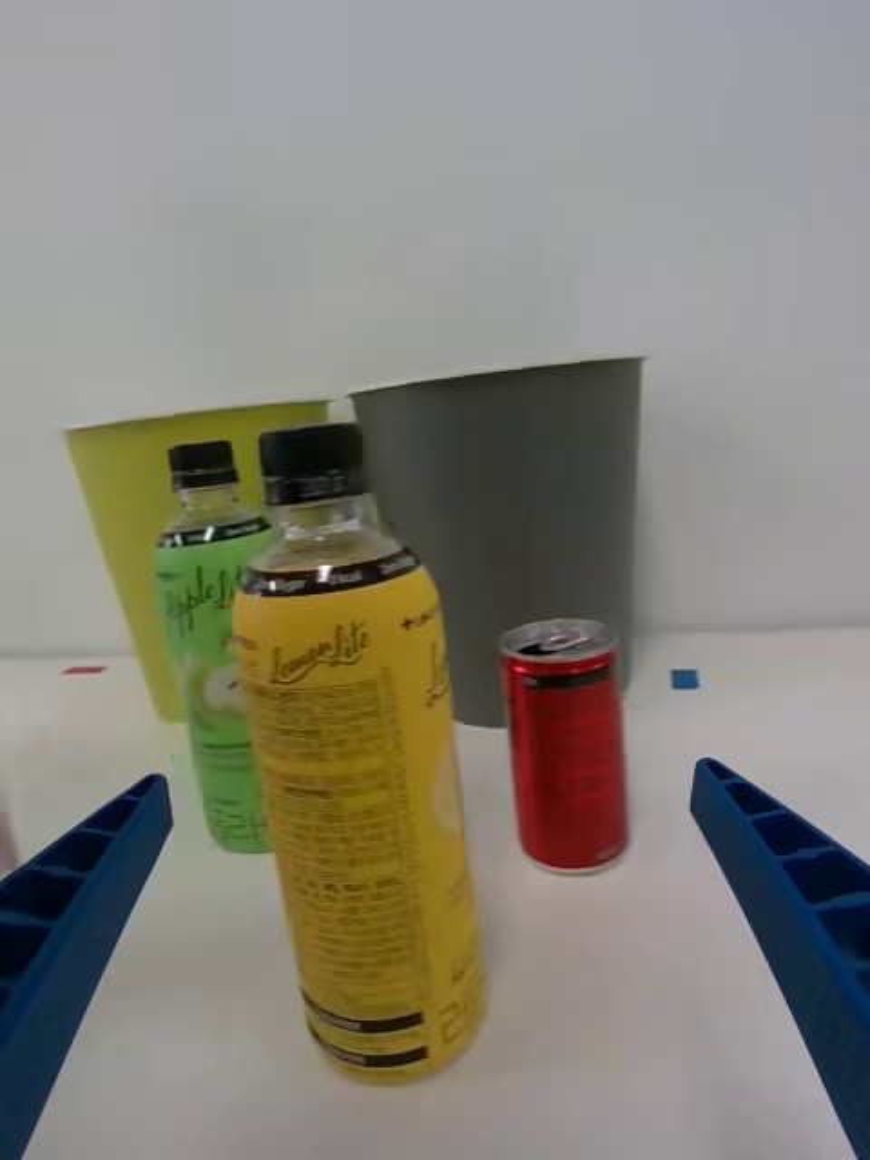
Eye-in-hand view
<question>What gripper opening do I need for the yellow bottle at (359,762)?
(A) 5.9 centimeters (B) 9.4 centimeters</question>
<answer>(A)</answer>
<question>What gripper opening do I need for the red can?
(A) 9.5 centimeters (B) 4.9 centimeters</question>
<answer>(B)</answer>
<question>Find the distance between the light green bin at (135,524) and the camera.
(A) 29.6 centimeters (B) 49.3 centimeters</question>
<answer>(B)</answer>
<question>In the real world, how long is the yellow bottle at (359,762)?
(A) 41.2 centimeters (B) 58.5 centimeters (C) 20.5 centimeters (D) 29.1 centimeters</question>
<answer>(C)</answer>
